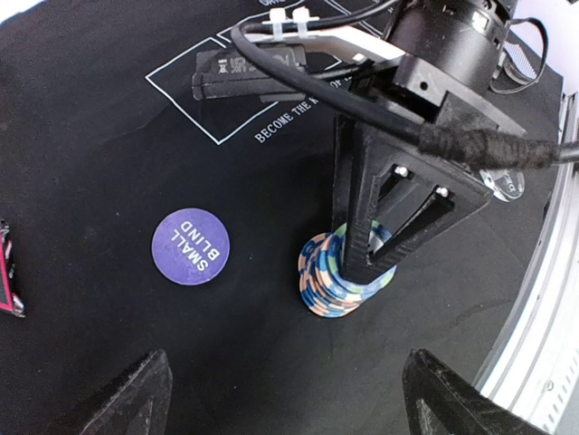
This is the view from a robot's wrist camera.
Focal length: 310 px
**Is the purple disc located on the left relative to the gripper in this image? Reply YES or NO.**
YES

**Camera distance of the purple disc? Tell me briefly.**
Around 6.9 inches.

